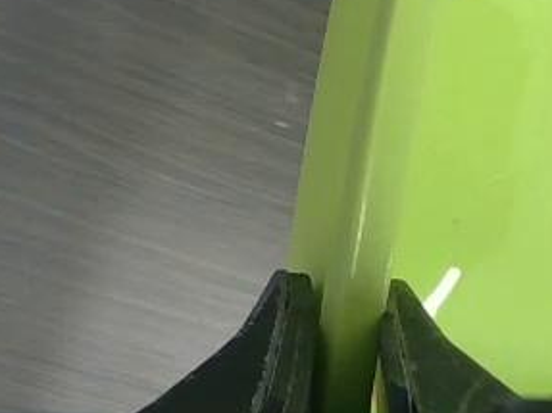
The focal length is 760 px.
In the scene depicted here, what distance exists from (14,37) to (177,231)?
125mm

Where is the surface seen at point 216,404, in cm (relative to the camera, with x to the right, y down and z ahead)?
(-0.6, 2.1, 8.1)

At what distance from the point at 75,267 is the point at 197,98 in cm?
10.6

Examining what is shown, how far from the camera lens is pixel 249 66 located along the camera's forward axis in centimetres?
40.4

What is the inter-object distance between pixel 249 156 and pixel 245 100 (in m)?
0.030

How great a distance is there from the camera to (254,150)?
1.340ft

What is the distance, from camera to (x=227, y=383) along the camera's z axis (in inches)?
3.48

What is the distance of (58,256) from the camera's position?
0.397m

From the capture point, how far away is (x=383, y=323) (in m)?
0.113

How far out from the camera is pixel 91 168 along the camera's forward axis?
0.396m

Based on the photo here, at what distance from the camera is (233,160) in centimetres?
40.7

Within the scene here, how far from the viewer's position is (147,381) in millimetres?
409

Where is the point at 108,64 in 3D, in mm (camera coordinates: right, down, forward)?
(-84, -72, 393)

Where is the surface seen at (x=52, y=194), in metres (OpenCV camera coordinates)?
(-0.111, -0.006, 0.394)

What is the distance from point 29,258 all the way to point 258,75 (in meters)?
0.149

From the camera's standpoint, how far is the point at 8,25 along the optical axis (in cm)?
38.5
